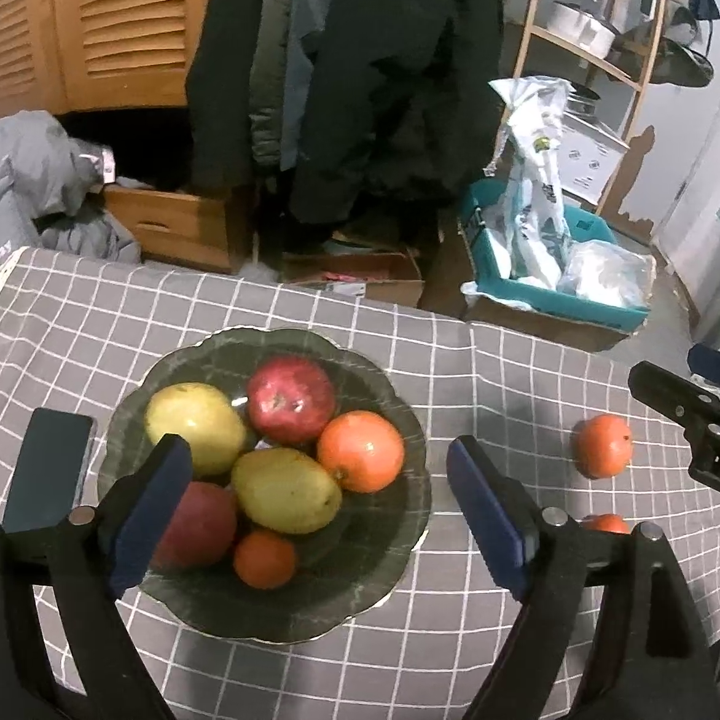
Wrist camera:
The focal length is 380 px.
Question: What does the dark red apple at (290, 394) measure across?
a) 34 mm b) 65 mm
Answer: b) 65 mm

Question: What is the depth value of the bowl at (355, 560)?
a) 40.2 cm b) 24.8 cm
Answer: b) 24.8 cm

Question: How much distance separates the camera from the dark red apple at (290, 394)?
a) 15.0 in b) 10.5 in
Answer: b) 10.5 in

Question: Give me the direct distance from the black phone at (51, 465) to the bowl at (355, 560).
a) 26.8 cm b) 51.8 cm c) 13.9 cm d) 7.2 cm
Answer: a) 26.8 cm

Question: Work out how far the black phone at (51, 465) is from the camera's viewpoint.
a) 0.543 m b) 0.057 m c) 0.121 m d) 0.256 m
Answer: d) 0.256 m

